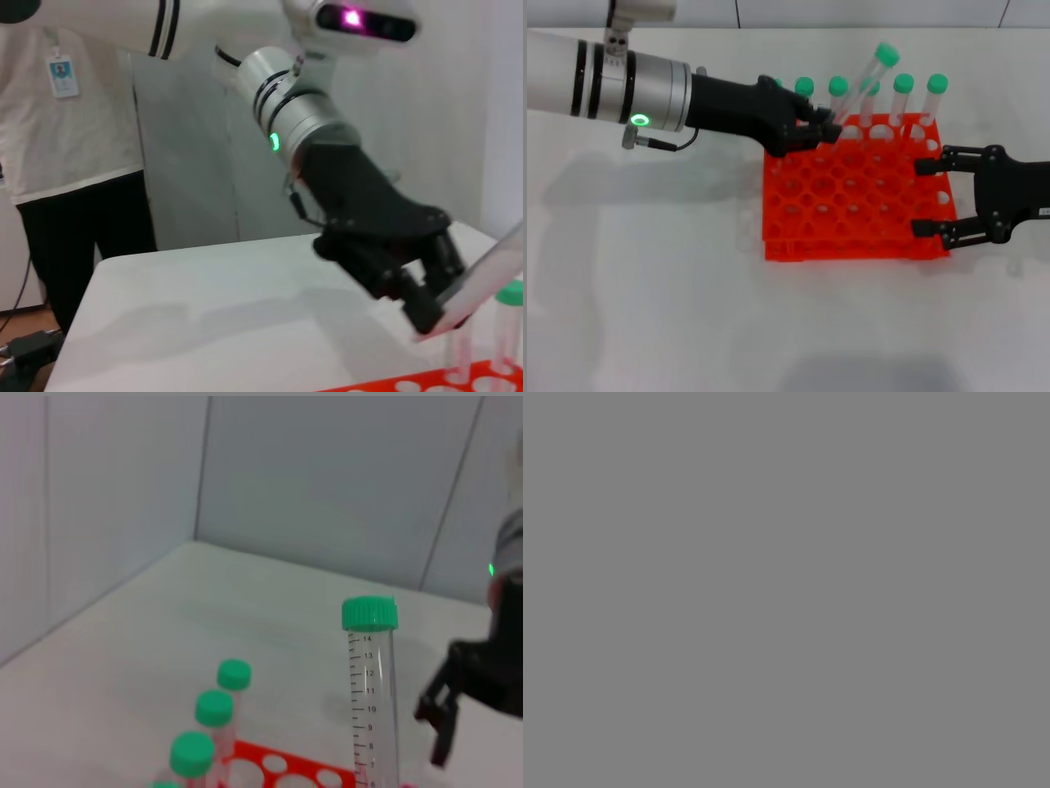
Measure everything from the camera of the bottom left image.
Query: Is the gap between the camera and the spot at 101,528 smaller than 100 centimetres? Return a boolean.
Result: True
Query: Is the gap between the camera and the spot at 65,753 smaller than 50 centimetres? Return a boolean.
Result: True
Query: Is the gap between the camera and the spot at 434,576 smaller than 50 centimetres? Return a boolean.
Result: False
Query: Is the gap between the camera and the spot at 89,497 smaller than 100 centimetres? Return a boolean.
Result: True
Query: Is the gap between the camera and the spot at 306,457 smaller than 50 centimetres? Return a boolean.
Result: False
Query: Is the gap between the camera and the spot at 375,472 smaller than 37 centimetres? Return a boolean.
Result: False
